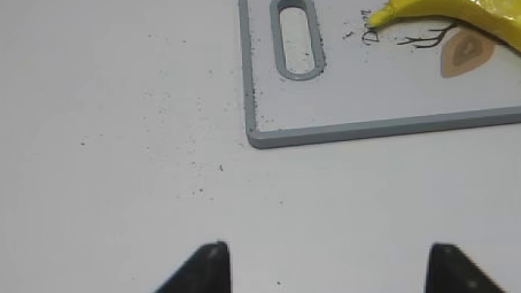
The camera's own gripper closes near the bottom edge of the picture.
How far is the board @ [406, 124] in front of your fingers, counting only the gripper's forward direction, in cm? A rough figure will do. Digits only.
29
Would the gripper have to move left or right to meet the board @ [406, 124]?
right
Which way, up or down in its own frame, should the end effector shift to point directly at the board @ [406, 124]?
down
